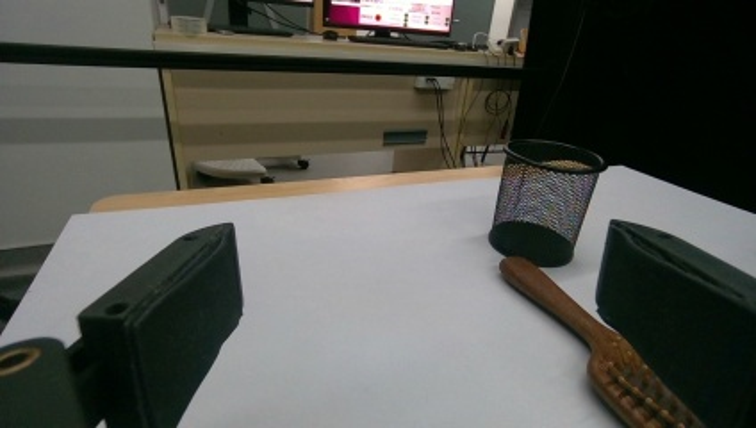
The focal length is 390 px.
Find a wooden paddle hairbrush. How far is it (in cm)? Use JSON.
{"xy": [640, 400], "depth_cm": 21.0}
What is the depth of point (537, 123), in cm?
161.6
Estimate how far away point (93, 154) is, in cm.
119.9
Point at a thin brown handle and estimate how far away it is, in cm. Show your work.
Location: (523, 273)
Edge pixels: (503, 259), (603, 336)
Size in pixels = sqrt((603 - 503)**2 + (336 - 259)**2) = 126 px
Actual size ~ 9.6 cm
Distance = focal length * actual size / size in pixels = 390 * 9.6 / 126 = 29.7 cm
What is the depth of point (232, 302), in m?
0.088
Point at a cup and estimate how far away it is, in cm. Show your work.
Location: (551, 170)
Edge pixels: (500, 189), (584, 214)
Size in pixels = sqrt((584 - 500)**2 + (214 - 189)**2) = 88 px
Actual size ~ 7.6 cm
Distance = focal length * actual size / size in pixels = 390 * 7.6 / 88 = 33.7 cm
